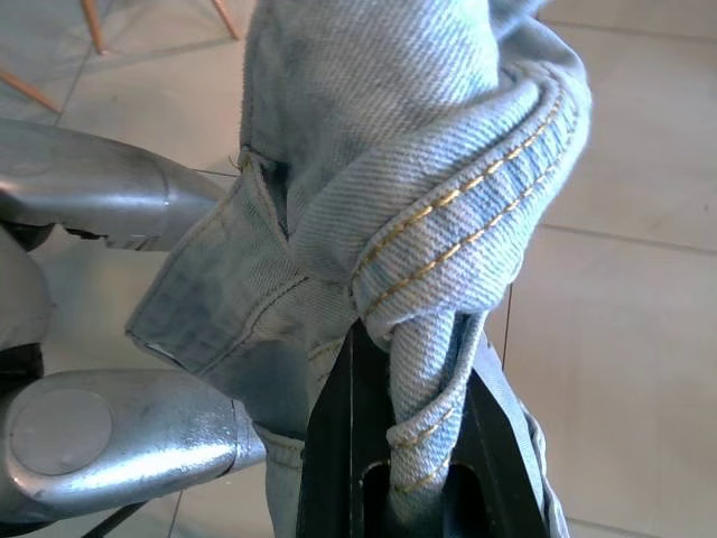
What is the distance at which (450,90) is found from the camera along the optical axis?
7.2 centimetres

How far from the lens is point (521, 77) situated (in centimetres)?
7.7

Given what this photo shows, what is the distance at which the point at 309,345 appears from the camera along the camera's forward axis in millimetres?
130

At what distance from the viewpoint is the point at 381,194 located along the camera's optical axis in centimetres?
6.8

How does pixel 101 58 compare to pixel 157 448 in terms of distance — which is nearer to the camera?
pixel 157 448

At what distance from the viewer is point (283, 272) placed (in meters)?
0.131

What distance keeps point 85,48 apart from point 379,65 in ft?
4.249

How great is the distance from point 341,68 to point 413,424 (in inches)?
2.32

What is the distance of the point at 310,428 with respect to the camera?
70mm

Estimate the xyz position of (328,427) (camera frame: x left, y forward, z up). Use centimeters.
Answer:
(0.4, 6.8, -2.5)

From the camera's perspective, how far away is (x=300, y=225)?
0.085 meters

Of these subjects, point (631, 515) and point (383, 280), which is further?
point (631, 515)

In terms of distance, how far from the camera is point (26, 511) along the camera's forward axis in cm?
27.3

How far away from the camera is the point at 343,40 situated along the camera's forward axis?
77mm

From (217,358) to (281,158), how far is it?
0.085 m

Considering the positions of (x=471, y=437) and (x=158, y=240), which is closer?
(x=471, y=437)

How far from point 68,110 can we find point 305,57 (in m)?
1.190

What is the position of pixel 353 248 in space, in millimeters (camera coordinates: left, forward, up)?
(1, 74, 2)

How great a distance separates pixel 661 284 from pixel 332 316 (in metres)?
0.964

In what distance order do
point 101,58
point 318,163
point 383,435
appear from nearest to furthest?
point 383,435 → point 318,163 → point 101,58

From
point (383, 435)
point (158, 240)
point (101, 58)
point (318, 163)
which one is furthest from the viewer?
point (101, 58)

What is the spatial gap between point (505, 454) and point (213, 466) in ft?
1.109

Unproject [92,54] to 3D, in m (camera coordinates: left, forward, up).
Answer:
(0.634, 1.085, 0.494)
